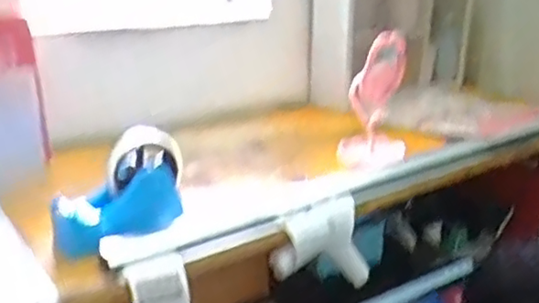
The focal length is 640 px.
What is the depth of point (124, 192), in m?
0.67
